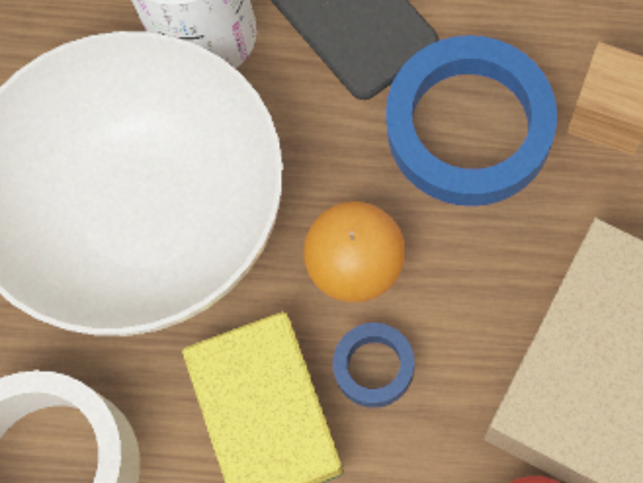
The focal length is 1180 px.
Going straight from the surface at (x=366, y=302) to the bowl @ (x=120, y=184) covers 0.173 metres.
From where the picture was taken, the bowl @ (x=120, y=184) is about 0.761 metres away.
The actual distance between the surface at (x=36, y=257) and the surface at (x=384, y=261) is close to 0.212 metres.
